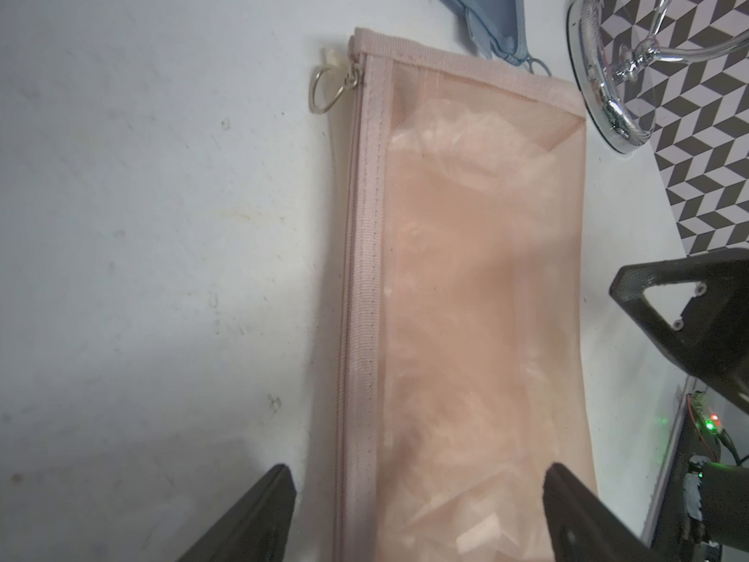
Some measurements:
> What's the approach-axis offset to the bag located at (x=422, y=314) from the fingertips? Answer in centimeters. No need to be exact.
About 5 centimeters along the axis.
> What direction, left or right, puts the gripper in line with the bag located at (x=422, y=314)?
Confirmed: right.
